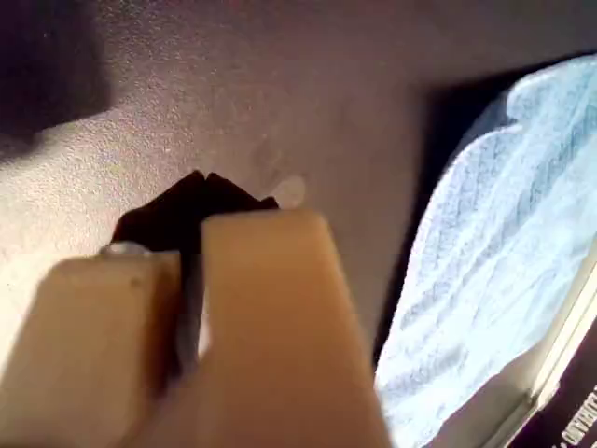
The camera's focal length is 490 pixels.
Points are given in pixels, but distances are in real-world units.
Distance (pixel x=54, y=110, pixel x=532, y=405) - 33 in
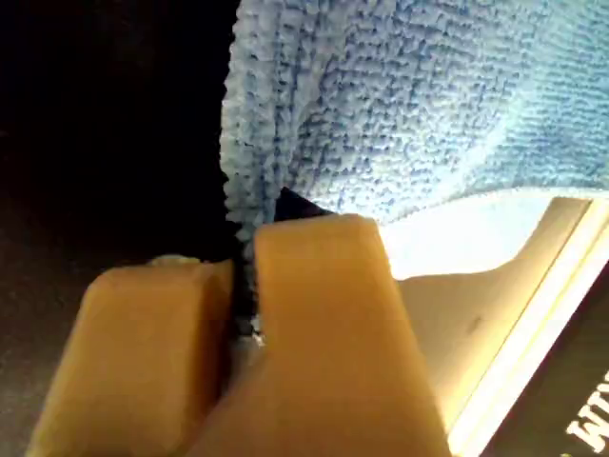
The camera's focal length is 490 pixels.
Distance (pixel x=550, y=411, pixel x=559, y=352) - 2 in
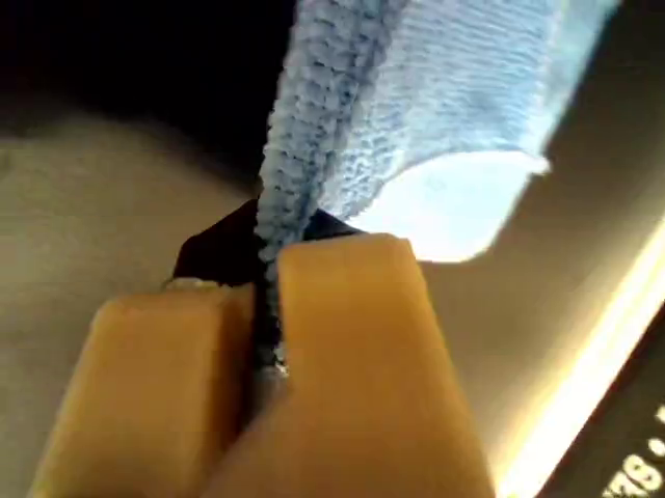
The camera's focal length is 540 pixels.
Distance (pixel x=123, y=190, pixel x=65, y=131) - 1 in
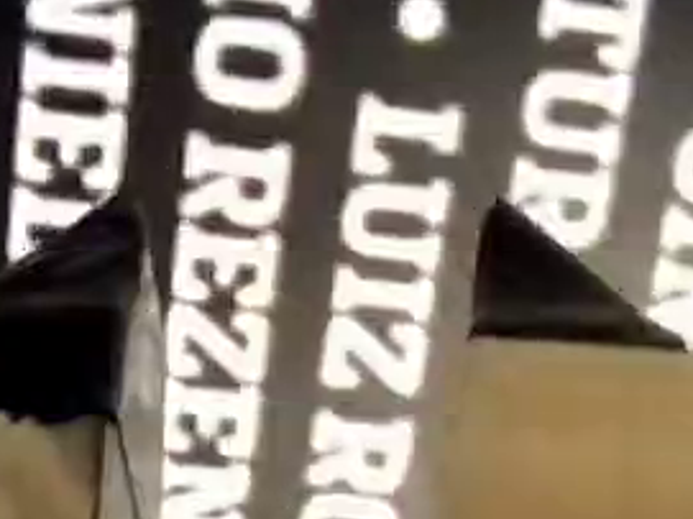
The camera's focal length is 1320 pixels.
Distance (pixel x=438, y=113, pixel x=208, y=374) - 4 in
